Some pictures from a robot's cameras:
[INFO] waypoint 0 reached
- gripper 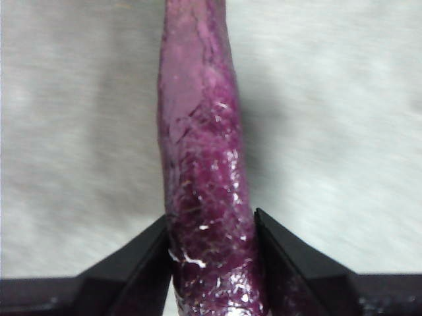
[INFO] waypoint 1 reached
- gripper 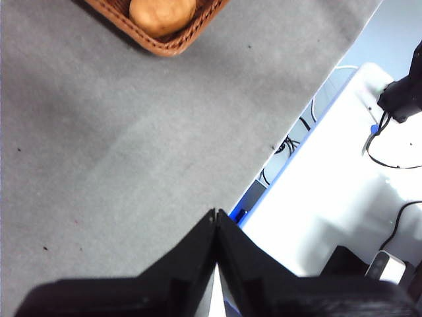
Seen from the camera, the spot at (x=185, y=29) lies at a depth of 43.0 centimeters.
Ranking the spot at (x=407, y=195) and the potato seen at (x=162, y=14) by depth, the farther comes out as the spot at (x=407, y=195).
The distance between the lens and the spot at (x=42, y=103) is 38.2 centimeters.
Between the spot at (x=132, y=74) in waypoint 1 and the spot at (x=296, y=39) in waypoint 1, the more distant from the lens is the spot at (x=296, y=39) in waypoint 1.
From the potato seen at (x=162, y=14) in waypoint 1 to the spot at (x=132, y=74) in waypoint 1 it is 9.1 centimeters.
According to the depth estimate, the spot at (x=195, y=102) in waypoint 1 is 43.0 centimeters from the camera.
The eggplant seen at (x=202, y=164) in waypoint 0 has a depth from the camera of 9.1 centimeters.
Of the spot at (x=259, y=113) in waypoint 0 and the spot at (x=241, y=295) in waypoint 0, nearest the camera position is the spot at (x=241, y=295) in waypoint 0.
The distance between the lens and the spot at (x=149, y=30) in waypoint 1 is 40.7 centimeters.
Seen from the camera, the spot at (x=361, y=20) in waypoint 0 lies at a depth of 14.3 centimeters.
